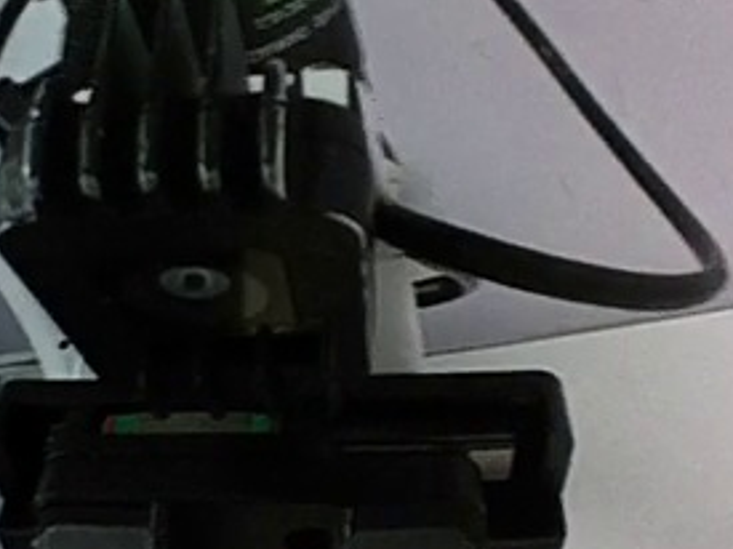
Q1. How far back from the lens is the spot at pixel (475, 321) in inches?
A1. It's about 27.6 in away.

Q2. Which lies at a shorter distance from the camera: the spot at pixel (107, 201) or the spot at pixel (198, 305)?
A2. Pretty sure it's the spot at pixel (107, 201).

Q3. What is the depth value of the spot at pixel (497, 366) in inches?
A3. Maybe 26.9 in.

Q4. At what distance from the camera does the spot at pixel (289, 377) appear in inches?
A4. Estimated at 6.0 in.

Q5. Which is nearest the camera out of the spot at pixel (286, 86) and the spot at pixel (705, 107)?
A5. The nearer one is the spot at pixel (286, 86).

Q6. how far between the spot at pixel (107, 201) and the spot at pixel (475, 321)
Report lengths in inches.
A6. approx 24.9 in

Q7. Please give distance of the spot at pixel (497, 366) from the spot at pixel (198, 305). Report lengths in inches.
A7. About 23.6 in apart.

